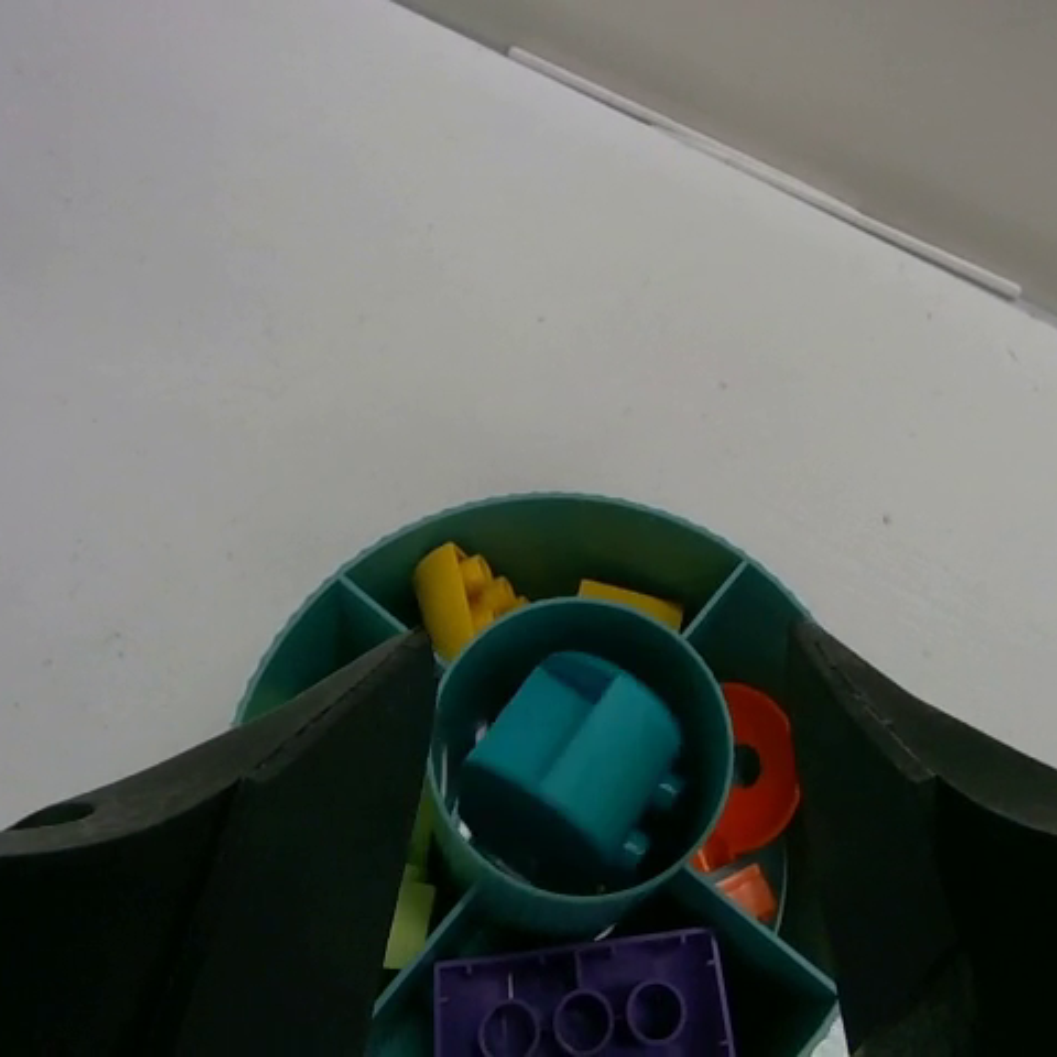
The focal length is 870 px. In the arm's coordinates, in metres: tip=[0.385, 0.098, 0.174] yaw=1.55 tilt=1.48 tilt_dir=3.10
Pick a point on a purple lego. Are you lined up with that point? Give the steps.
Purple lego: at (633, 996)
Where the gripper would land if lowered vertically: (587, 722)
Offset right in the image ≈ 0.016 m
Offset up in the image ≈ -0.045 m
Image right, in the arm's axes = (cos(yaw), sin(yaw)) = (cos(1.55), sin(1.55)) = (0.021, 1.000)
Image up, in the arm's axes = (-sin(yaw), cos(yaw)) = (-1.000, 0.021)
Move = offset right × image right + offset up × image up = 0.016 × (0.021, 1.000) + (-0.045) × (-1.000, 0.021) = (0.045, 0.015) m
New position = tip + move = (0.385, 0.098) + (0.045, 0.015) = (0.430, 0.113) m
Length of the move = √(0.045² + 0.015²) = 0.047 m
Lined up (within 0.02 m)? 0.047 ≥ 0.02, so no
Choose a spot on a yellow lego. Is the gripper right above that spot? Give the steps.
Yellow lego: at (463, 595)
Where the gripper would land if lowered vertically: (587, 722)
Offset right in the image ≈ -0.029 m
Offset up in the image ≈ 0.042 m
Image right, in the arm's axes = (cos(yaw), sin(yaw)) = (cos(1.55), sin(1.55)) = (0.021, 1.000)
Image up, in the arm's axes = (-sin(yaw), cos(yaw)) = (-1.000, 0.021)
Move = offset right × image right + offset up × image up = -0.029 × (0.021, 1.000) + 0.042 × (-1.000, 0.021) = (-0.043, -0.028) m
New position = tip + move = (0.385, 0.098) + (-0.043, -0.028) = (0.342, 0.070) m
Length of the move = √((-0.043)² + (-0.028)²) = 0.051 m
Lined up (within 0.02 m)? 0.051 ≥ 0.02, so no
